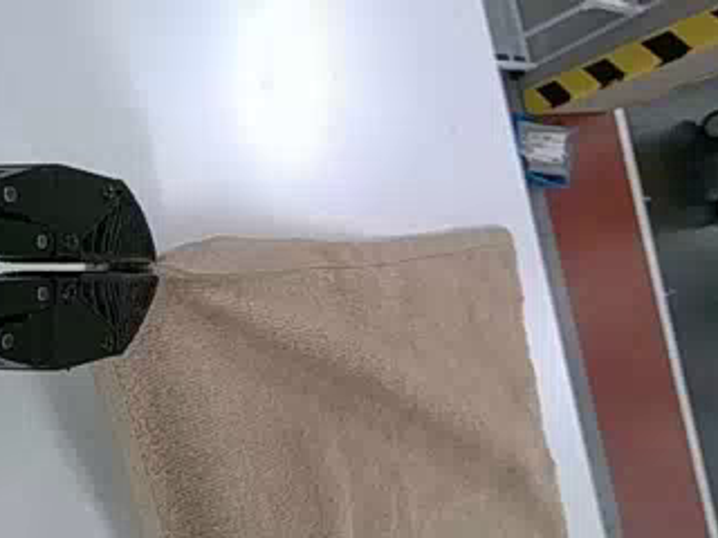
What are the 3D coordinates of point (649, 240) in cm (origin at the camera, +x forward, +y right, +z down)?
(265.1, 150.8, -14.7)

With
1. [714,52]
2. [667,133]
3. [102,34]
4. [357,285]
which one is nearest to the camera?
[102,34]

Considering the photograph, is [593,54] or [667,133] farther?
[667,133]

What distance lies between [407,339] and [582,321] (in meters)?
1.990

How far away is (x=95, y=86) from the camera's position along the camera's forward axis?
9.16 inches

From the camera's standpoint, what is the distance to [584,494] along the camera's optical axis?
0.439m

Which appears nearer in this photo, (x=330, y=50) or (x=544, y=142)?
(x=330, y=50)

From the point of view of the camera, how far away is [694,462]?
2654 millimetres

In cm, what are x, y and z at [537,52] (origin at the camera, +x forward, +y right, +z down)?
(189.0, 67.2, -82.2)

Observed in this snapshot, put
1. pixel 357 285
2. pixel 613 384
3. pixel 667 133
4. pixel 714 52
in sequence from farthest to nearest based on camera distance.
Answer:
pixel 667 133 > pixel 613 384 > pixel 714 52 > pixel 357 285

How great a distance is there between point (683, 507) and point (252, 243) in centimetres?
302.1

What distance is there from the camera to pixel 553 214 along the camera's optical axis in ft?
6.761

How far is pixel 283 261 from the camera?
0.279 metres

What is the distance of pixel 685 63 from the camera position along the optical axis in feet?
5.841

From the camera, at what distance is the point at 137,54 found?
24.7 cm

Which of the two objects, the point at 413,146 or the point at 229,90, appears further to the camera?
the point at 413,146

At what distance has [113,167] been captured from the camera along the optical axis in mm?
234

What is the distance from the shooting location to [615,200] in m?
2.461

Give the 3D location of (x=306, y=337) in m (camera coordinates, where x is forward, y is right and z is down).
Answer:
(0.280, -0.031, 0.039)

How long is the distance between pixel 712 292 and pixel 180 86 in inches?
145.92

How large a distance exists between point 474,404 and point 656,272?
8.922 ft

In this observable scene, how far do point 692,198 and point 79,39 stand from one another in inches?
145.23

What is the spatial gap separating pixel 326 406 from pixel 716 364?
11.615ft
